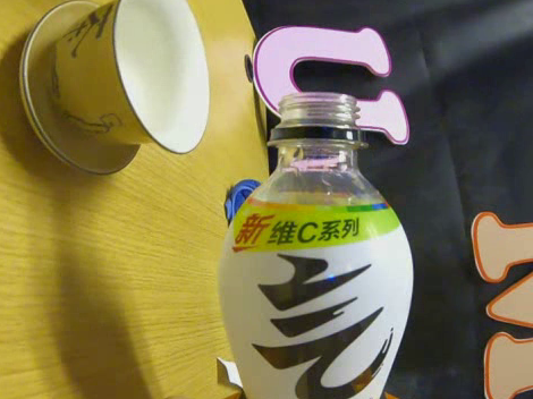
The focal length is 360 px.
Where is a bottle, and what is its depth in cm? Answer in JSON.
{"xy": [318, 249], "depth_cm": 8.9}
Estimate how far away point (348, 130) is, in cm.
9.8
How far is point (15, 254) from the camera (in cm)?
8.9
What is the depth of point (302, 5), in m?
0.571
